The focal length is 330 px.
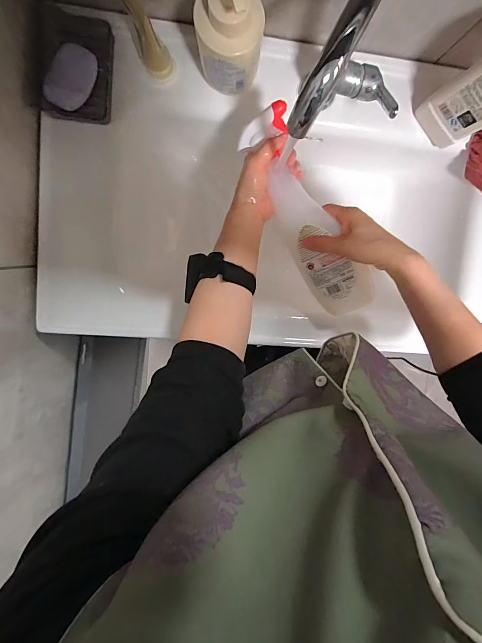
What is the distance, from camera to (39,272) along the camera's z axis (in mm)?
515

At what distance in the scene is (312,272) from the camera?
47.4cm

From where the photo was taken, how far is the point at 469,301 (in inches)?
22.16

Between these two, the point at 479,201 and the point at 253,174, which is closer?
the point at 253,174

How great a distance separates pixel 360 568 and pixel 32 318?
538 millimetres

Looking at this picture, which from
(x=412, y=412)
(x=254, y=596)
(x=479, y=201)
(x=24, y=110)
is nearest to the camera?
(x=254, y=596)

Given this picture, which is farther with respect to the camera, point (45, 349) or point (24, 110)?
point (45, 349)

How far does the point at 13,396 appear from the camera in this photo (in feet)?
1.721

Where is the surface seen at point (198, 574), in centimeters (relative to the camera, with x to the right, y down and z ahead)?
(-1.8, 11.4, 16.8)

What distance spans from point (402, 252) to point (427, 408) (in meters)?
0.190

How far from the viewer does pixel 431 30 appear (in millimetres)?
393

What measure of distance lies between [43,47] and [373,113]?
1.634 feet

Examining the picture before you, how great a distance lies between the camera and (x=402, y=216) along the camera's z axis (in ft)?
2.015

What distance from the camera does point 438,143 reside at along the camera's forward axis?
0.475m

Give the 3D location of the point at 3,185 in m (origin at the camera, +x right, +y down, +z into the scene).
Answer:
(-0.301, -0.176, 0.430)

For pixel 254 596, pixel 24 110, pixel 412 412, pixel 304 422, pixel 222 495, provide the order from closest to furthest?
pixel 254 596, pixel 222 495, pixel 304 422, pixel 412 412, pixel 24 110

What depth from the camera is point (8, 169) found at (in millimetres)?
434

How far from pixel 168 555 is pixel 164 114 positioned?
0.541 metres

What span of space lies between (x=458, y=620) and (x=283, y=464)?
0.126 m

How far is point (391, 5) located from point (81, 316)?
597 mm

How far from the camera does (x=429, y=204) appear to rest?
0.573 metres

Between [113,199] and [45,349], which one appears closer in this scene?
[113,199]

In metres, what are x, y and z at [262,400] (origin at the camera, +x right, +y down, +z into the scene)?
(0.027, 0.087, 0.393)
